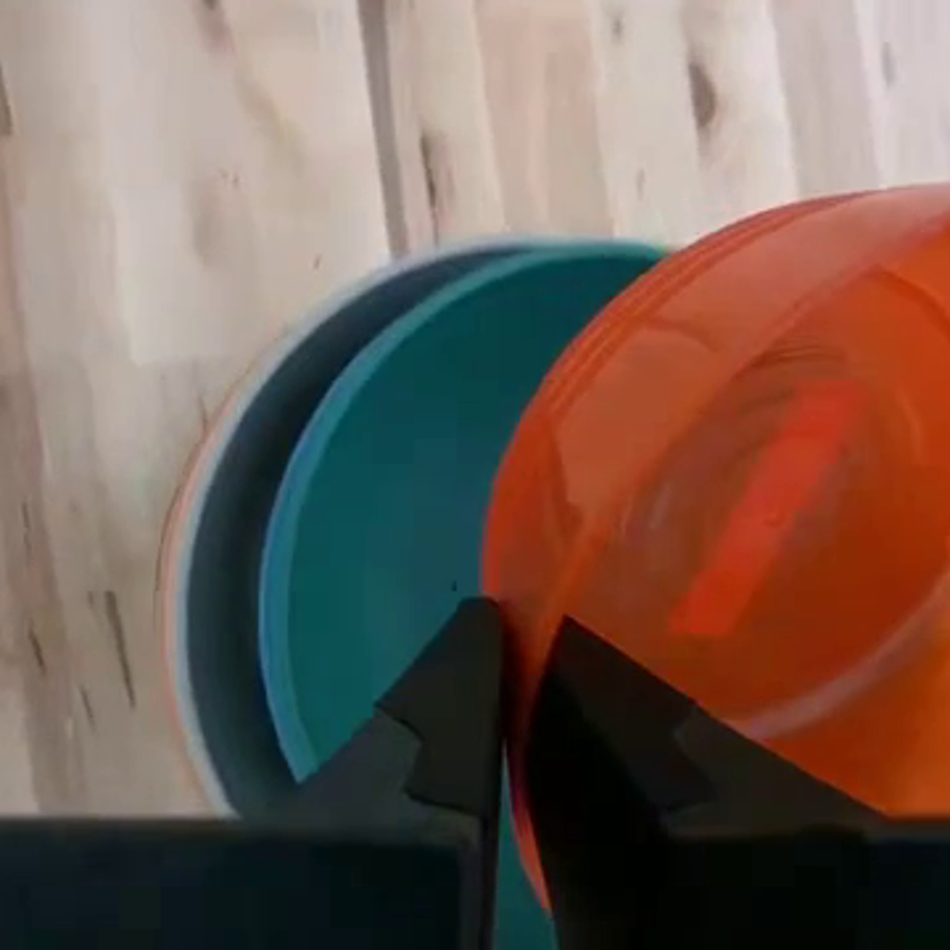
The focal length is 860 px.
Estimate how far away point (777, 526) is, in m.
0.141
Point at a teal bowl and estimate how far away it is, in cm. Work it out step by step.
Location: (376, 526)
Endpoints: (275, 726), (529, 255)
Span in pixels = √((529 − 275)² + (726 − 255)²) = 535 px
Physical span ≈ 10.7 cm
Depth = focal length × physical span / span in pixels = 860 × 10.7 / 535 = 17.2 cm
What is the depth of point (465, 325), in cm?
17.8
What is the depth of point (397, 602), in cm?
18.3
